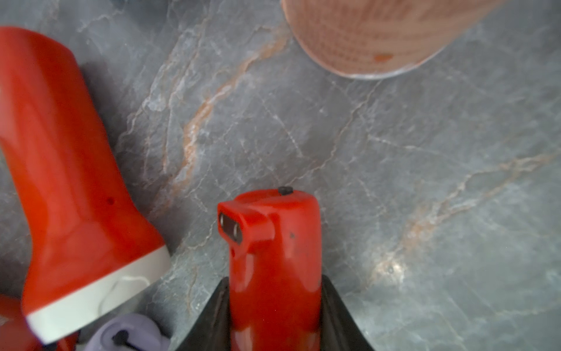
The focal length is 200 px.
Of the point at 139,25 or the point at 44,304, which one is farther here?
the point at 139,25

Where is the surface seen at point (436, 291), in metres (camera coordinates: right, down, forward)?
(0.073, 0.049, 0.088)

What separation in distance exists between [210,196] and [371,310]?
0.095m

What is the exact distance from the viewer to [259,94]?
90mm

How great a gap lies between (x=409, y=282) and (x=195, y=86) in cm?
13.2

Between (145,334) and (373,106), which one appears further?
(145,334)

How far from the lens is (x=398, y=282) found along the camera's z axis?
90 mm

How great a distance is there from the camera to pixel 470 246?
0.272 ft

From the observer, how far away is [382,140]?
0.084 metres

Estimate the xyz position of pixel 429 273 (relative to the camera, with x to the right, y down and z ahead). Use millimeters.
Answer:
(69, 41, 87)

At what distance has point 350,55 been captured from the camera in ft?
0.215

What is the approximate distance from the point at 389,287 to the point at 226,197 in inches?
3.44

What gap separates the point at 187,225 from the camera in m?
0.107

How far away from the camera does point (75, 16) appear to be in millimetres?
102

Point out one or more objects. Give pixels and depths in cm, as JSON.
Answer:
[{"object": "tan can", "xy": [379, 30], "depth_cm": 5.0}, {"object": "red flashlight", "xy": [273, 243], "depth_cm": 6.4}]

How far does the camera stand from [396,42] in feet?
0.175

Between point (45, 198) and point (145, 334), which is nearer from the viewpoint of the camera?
point (45, 198)

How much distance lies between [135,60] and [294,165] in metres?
0.095
